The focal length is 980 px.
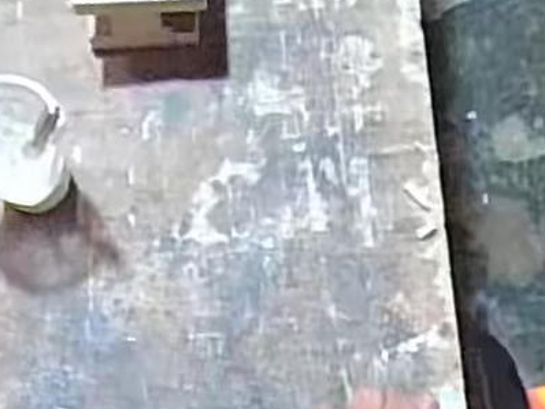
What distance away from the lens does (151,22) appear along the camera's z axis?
662 mm

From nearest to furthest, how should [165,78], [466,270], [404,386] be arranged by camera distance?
1. [404,386]
2. [165,78]
3. [466,270]

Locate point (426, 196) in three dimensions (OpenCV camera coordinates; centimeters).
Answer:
(10.1, -0.5, 64.8)

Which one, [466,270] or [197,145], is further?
[466,270]

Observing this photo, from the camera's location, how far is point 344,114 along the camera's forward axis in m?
0.667

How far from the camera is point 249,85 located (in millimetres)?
676

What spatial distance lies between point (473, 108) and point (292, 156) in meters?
0.847

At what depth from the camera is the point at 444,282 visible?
632mm

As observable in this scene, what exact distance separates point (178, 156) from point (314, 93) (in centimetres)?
10.2

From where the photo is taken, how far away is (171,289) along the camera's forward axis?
63.4 centimetres

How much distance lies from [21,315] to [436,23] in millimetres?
1001

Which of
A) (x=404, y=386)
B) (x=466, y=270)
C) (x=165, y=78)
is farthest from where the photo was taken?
(x=466, y=270)

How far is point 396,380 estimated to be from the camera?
0.614 meters

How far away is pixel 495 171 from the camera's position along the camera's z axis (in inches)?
56.25

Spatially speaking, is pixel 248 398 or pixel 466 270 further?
pixel 466 270

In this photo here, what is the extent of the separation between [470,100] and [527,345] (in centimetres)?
36.4

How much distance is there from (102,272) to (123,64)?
0.147 metres

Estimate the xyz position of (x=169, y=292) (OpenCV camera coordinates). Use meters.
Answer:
(-0.067, 0.057, 0.634)

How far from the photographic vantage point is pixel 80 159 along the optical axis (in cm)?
66.1

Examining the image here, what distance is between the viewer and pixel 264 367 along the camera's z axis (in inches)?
24.37

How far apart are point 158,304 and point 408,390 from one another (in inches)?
6.59

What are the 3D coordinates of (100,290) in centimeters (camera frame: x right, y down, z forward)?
(-11.2, 5.6, 63.5)

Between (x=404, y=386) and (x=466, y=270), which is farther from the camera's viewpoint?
(x=466, y=270)
